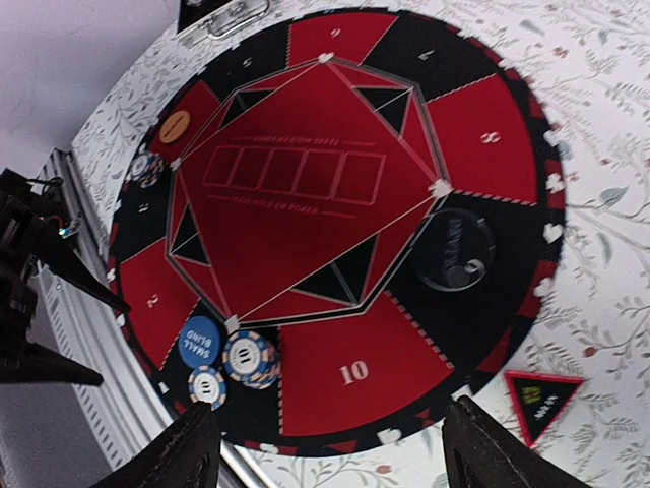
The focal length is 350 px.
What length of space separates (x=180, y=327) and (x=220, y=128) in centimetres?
21.7

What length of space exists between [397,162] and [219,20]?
14.83 inches

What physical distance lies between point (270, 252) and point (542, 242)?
0.710 ft

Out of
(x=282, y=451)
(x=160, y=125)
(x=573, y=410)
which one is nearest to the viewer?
(x=573, y=410)

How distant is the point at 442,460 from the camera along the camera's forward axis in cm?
19.8

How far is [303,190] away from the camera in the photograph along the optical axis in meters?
0.297

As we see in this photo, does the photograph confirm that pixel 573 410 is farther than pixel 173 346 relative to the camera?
No

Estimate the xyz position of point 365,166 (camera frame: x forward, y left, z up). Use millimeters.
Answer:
(284, -32, 63)

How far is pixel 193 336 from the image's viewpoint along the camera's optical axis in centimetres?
28.6

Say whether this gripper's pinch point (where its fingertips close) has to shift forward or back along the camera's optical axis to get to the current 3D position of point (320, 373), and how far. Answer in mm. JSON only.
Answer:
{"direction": "forward", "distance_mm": 151}

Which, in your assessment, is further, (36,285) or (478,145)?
(36,285)

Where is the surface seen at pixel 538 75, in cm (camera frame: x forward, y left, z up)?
(25.6, -19.9, 15.5)

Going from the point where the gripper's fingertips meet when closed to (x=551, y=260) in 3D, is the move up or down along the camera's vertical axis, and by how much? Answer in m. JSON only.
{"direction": "up", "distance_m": 0.039}

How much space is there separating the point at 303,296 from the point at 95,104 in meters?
0.628

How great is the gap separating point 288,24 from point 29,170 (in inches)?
23.96

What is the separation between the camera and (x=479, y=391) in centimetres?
20.4

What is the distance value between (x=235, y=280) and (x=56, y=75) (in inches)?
23.00

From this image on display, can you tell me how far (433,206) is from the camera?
25.4 centimetres

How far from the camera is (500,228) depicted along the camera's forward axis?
0.232 metres

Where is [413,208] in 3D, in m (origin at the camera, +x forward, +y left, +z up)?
(0.259, -0.067, 0.025)

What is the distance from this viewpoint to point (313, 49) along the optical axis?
354mm

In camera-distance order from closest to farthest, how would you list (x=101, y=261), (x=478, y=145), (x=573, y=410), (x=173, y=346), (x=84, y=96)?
(x=573, y=410) → (x=478, y=145) → (x=173, y=346) → (x=101, y=261) → (x=84, y=96)

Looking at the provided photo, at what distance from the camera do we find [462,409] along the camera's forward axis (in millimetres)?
85

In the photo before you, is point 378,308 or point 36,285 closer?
point 378,308

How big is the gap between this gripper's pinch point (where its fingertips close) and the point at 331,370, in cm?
15.5

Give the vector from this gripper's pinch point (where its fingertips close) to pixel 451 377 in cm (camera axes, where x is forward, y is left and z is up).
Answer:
(12.0, -8.4, -4.0)

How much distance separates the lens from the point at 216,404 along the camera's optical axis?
0.259 m
